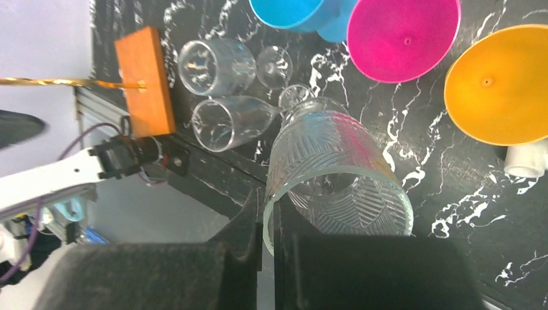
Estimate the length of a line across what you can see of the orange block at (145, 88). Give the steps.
Physical span ≈ 21.0 cm
Edges: (135, 32), (154, 135)
Apparent span = √((154 - 135)² + (135 - 32)²) = 105 px
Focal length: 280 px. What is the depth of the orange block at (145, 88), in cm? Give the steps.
Depth = focal length × physical span / apparent span = 280 × 21.0 / 105 = 56.0 cm
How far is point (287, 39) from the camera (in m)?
0.44
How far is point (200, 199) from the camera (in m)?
0.63
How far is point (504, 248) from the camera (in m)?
0.37
